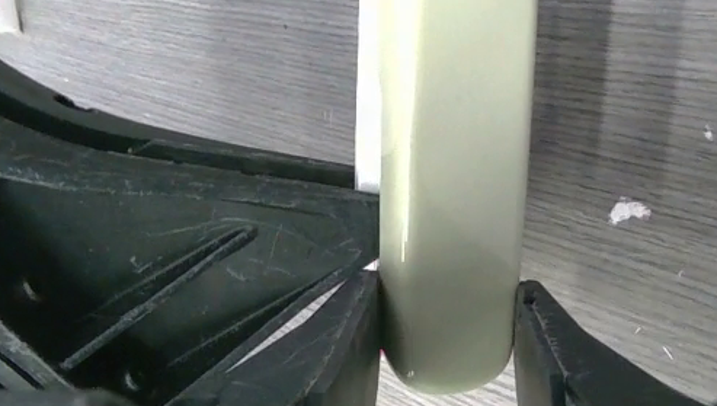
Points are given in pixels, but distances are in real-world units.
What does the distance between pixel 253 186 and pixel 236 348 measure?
39 mm

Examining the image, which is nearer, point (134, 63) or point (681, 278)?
point (681, 278)

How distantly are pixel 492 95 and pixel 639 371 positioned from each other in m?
0.058

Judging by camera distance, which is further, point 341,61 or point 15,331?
point 341,61

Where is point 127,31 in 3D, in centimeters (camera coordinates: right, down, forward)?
(-9.7, -7.4, 29.1)

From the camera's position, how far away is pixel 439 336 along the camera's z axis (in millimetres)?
129

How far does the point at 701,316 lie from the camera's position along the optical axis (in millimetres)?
140

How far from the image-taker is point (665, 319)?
0.480ft

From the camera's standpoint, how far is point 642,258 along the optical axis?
14.8cm

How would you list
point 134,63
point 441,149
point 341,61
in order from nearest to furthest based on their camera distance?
point 441,149 < point 341,61 < point 134,63

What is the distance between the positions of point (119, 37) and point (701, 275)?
259mm

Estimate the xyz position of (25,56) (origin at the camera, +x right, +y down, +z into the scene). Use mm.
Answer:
(-173, -77, 367)

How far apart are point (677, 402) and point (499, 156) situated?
0.201ft

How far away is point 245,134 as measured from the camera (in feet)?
0.818

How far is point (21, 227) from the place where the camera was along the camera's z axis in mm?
142

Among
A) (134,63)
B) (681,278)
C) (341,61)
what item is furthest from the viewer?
(134,63)

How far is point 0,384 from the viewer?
0.142 meters

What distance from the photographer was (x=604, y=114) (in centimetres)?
14.8

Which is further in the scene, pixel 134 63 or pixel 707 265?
pixel 134 63

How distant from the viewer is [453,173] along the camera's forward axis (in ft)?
0.401

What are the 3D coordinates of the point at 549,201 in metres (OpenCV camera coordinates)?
(0.051, 0.000, 0.163)

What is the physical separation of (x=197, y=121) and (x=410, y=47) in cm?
16.9

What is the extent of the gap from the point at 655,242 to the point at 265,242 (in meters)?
0.094
